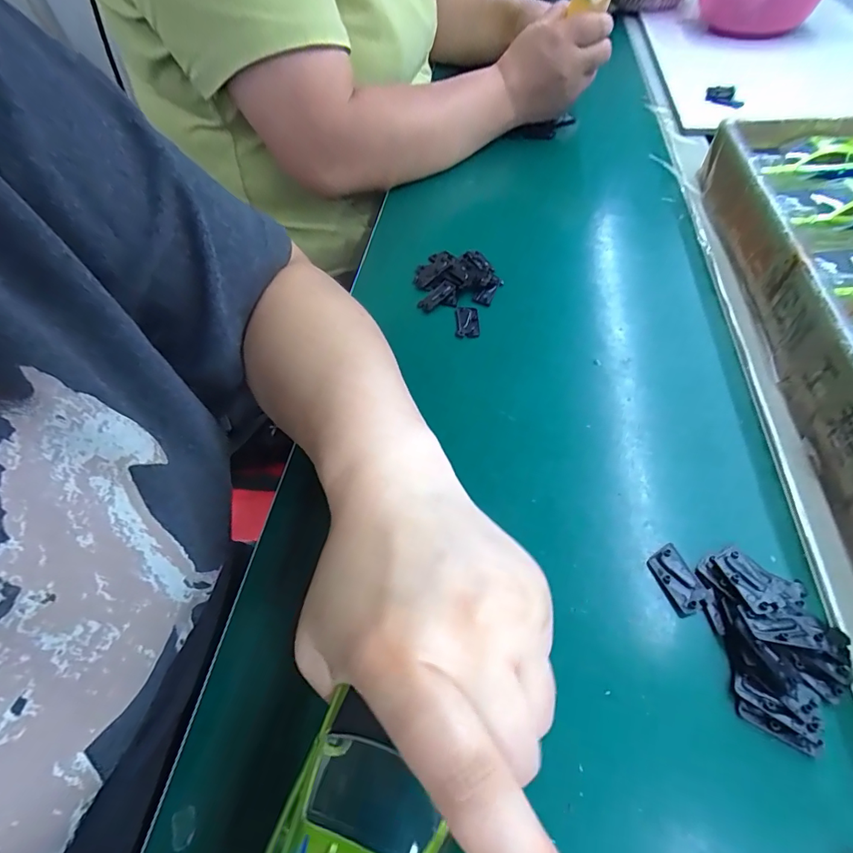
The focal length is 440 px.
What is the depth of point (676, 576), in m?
0.22
